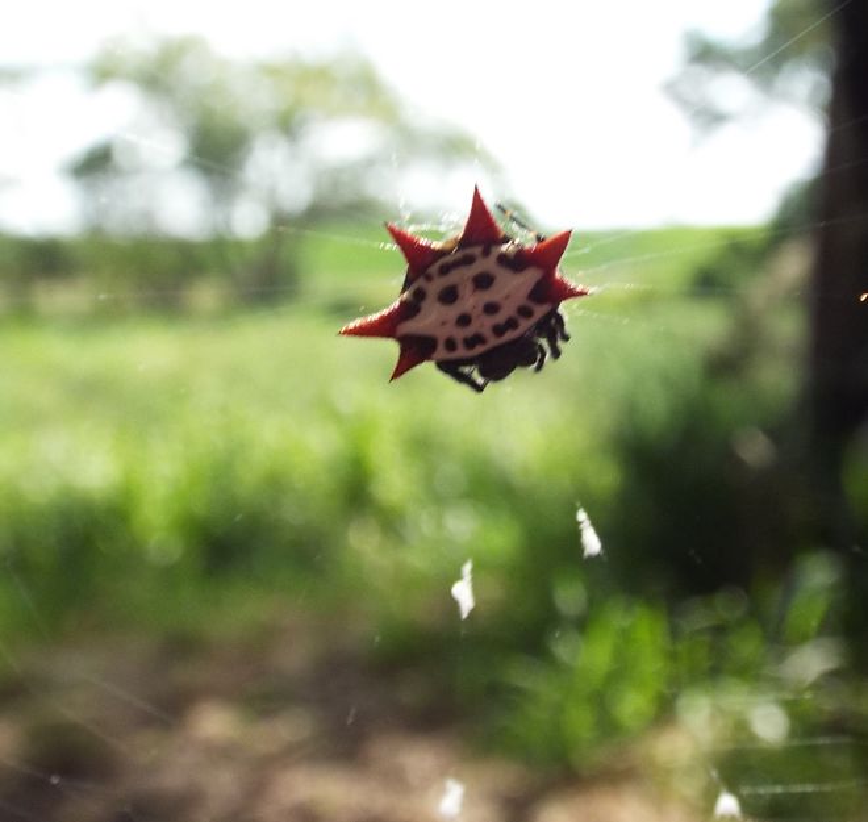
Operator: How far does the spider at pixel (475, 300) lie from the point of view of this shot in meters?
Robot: Roughly 0.075 m from the viewpoint.
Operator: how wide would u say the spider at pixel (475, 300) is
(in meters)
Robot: Somewhere near 0.012 m.
